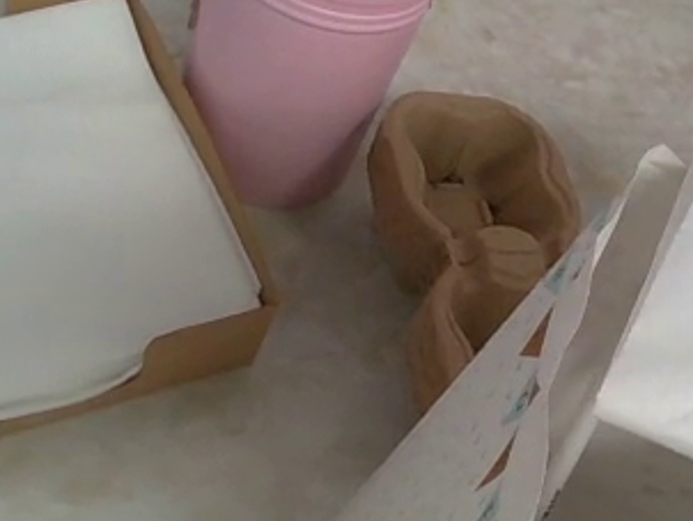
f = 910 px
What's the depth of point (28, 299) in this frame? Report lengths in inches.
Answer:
Somewhere near 15.0 inches.
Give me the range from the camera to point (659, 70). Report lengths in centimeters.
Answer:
Somewhere near 69.9 centimeters.
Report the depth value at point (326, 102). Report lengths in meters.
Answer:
Somewhere near 0.447 meters.
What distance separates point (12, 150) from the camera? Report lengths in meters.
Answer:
0.416 meters from the camera.
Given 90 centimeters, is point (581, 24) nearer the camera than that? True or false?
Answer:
True
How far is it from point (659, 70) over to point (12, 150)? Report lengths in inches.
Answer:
I'd say 19.6 inches.
